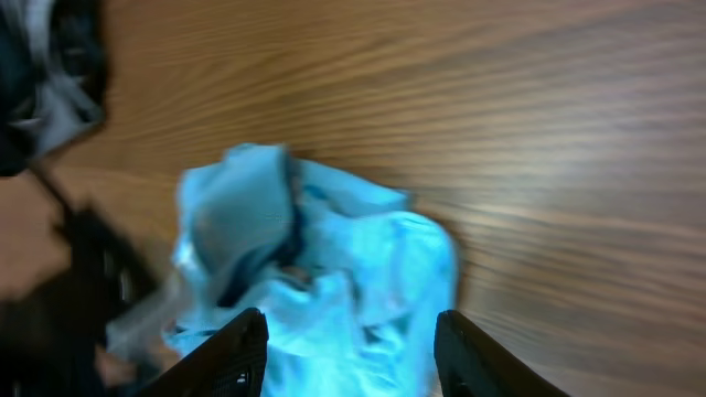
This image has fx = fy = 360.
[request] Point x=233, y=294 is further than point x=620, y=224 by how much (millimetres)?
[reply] 52 mm
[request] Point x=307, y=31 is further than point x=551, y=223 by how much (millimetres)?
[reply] 91 mm
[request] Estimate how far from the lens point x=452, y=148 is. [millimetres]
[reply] 244 mm
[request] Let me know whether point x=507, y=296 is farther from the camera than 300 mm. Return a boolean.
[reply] false
